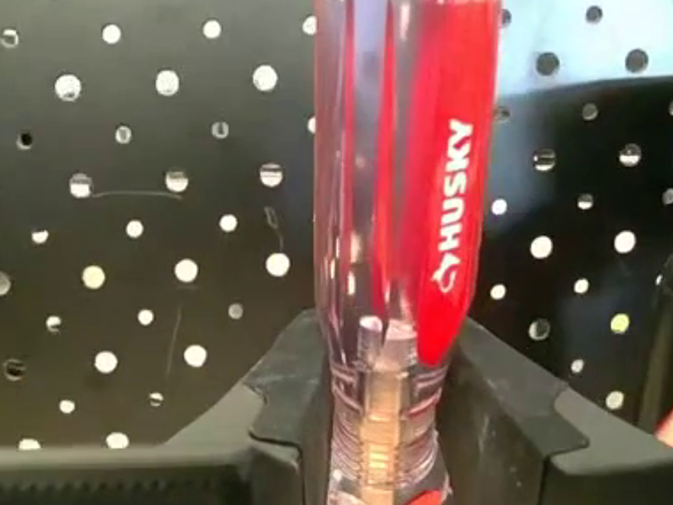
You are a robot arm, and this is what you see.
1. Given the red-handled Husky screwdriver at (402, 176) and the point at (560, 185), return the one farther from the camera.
the point at (560, 185)
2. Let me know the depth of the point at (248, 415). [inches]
approx. 2.6 inches
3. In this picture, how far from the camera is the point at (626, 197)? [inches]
approx. 6.3 inches
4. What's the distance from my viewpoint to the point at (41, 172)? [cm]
approx. 14.9 centimeters
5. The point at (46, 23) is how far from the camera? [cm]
approx. 14.1 centimeters
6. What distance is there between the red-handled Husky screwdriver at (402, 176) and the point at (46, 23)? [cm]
approx. 11.8 centimeters
